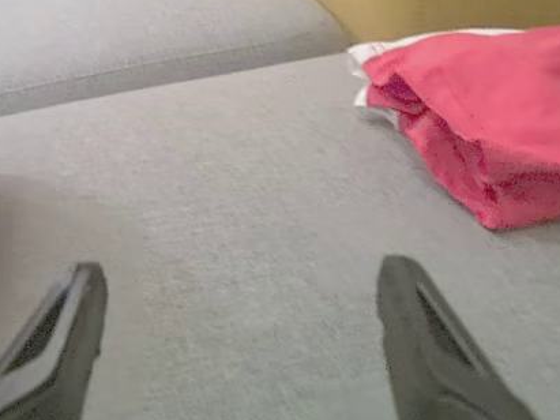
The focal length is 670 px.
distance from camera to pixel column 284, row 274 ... 26 centimetres.
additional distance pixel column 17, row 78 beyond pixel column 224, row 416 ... 40 centimetres.
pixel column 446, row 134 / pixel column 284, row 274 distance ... 11 centimetres.
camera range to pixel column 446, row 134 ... 31 centimetres.
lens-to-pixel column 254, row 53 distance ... 64 centimetres.
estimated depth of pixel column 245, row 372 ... 22 centimetres.
